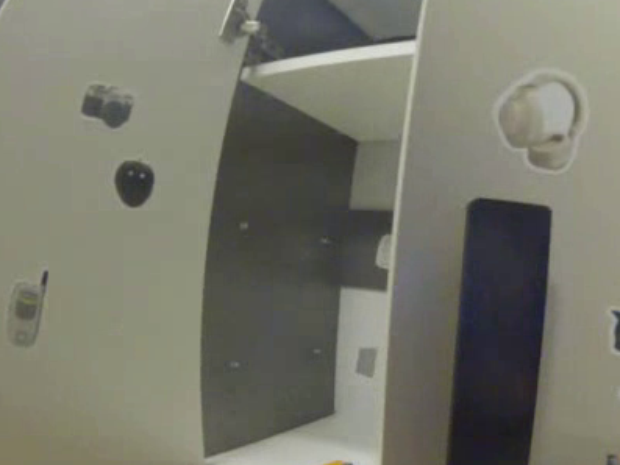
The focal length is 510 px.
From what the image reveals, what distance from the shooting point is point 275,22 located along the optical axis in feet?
1.58

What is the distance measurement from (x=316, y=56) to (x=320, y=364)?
411mm

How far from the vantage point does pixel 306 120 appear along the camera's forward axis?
22.21 inches

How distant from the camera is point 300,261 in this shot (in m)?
0.57

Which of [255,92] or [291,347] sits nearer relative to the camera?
[255,92]

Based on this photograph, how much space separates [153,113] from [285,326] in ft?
0.99

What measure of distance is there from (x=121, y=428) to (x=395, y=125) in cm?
46.4

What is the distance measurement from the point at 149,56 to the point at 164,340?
25.7 centimetres

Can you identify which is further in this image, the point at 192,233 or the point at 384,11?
the point at 384,11

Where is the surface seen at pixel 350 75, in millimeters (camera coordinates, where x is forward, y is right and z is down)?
(440, 30, -164)

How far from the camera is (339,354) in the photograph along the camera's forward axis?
0.65m

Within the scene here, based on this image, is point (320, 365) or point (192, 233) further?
point (320, 365)

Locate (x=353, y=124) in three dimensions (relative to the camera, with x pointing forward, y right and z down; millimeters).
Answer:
(586, 48, -147)

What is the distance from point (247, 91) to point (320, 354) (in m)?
0.36

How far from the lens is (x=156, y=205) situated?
0.39 metres

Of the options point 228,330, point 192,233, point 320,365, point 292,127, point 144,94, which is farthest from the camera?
point 320,365

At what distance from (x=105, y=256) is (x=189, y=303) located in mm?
97

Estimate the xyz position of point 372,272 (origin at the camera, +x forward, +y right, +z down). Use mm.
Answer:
(633, 80, 58)

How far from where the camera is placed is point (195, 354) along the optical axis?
1.400ft

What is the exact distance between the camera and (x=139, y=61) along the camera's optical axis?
36.3cm

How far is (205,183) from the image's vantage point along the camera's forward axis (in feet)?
1.42

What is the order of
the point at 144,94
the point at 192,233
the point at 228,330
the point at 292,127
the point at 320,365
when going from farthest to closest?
the point at 320,365
the point at 292,127
the point at 228,330
the point at 192,233
the point at 144,94

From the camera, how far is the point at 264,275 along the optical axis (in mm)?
526
